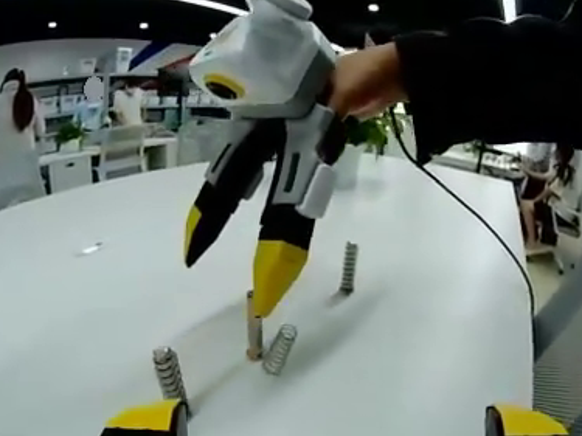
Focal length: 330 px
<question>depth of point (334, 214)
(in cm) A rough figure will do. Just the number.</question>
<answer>66</answer>
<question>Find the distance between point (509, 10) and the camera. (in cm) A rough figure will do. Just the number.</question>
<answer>252</answer>
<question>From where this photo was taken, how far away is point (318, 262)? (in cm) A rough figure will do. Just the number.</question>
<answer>43</answer>
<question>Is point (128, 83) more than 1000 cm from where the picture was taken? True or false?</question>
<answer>False.</answer>
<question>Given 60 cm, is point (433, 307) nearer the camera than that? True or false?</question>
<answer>True.</answer>
